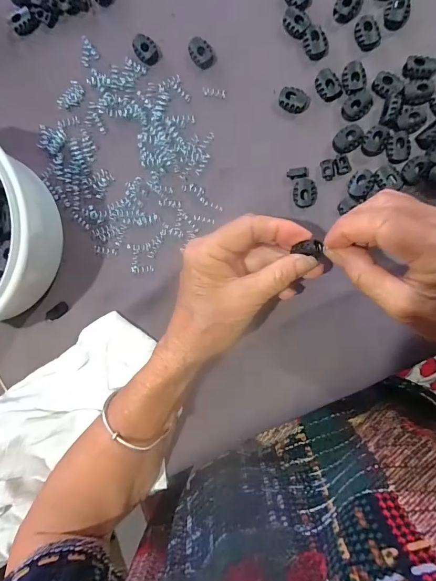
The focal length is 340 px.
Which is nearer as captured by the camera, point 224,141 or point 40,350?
point 224,141

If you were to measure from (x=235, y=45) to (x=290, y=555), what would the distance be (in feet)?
1.195

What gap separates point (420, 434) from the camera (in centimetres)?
25.5

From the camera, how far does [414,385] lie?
0.356 metres

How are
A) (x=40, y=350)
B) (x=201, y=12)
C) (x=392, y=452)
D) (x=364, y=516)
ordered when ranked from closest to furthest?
(x=364, y=516) < (x=392, y=452) < (x=201, y=12) < (x=40, y=350)

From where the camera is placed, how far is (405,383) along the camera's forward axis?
35.1cm

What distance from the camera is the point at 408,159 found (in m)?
0.266

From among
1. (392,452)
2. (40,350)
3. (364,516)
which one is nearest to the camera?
(364,516)

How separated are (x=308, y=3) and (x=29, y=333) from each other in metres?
0.363

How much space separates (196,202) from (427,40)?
215mm

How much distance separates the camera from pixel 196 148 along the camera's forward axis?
283mm

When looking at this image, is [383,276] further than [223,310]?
No

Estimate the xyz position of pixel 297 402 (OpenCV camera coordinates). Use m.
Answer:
(0.067, 0.095, 0.290)

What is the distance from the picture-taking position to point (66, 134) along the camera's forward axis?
0.294 metres

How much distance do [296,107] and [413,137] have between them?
0.304 feet

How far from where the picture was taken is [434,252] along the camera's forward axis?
0.175 metres

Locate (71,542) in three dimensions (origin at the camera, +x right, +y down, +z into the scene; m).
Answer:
(-0.103, 0.178, 0.242)

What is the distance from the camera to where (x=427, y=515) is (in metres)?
0.198

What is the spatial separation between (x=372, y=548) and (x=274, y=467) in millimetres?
100

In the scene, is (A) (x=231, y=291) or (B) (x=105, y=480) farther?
(B) (x=105, y=480)

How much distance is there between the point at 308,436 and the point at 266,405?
44 mm

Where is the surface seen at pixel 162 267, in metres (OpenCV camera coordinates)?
(-0.048, -0.020, 0.293)

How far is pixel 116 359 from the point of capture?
0.971 feet
